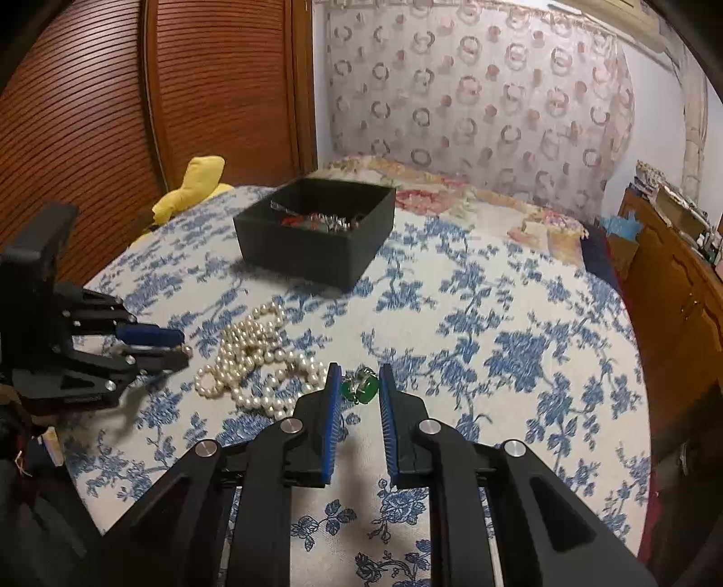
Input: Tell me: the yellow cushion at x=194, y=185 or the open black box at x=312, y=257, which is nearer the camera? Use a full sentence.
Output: Comparing the yellow cushion at x=194, y=185 with the open black box at x=312, y=257, the nearer to the camera is the open black box.
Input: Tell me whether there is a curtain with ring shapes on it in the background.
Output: Yes, there is.
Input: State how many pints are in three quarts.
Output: There are six pints in three quarts.
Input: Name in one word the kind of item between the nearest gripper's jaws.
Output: Jewelry
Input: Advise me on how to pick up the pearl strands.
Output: Lift the strands gently and slowly so they don't tangle or snap.
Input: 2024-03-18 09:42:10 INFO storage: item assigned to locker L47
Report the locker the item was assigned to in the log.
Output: The item was assigned to locker L47.
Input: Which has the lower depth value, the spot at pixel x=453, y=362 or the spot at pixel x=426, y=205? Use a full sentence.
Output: When the spot at pixel x=453, y=362 and the spot at pixel x=426, y=205 are compared by distance to the camera, the closer is the spot at pixel x=453, y=362.
